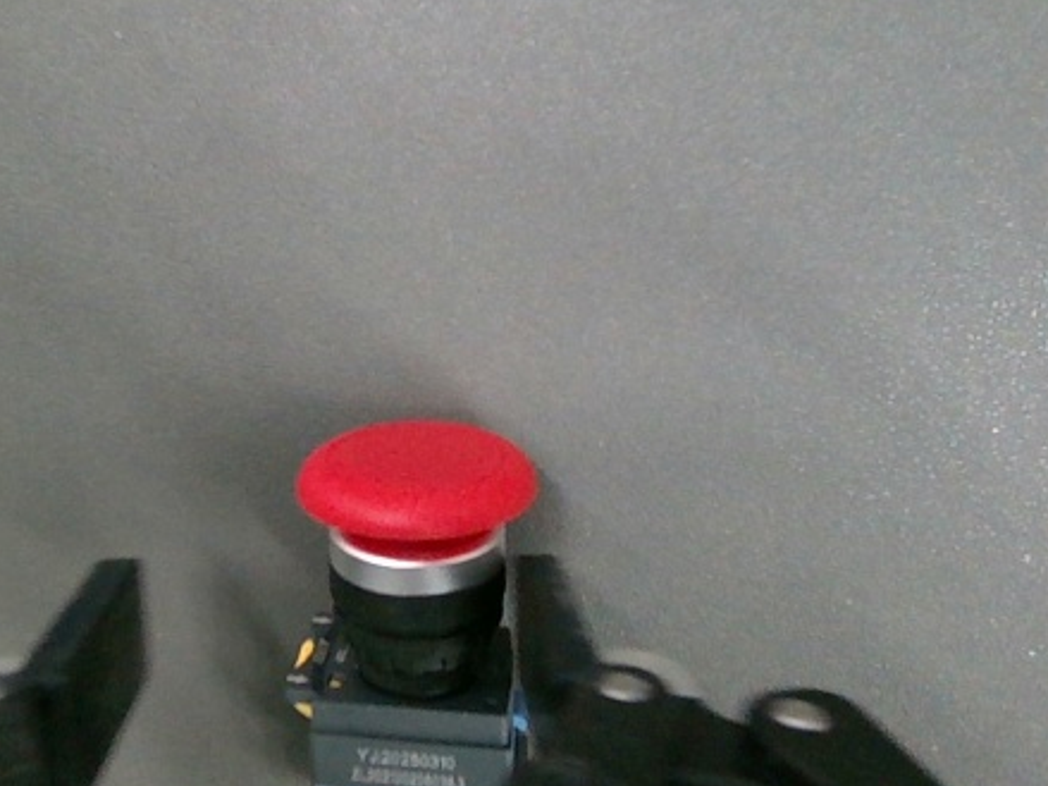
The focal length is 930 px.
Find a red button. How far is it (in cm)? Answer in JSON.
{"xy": [416, 488], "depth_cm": 13.8}
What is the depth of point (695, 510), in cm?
16.4
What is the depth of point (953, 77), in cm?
14.9
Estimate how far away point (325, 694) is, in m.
0.142
